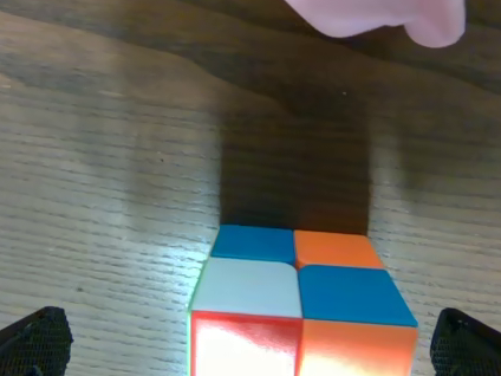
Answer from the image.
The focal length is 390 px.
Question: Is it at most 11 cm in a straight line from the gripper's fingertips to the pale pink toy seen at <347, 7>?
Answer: yes

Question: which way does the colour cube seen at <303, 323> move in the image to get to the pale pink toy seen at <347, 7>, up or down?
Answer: up

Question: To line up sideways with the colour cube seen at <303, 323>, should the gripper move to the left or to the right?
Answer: right

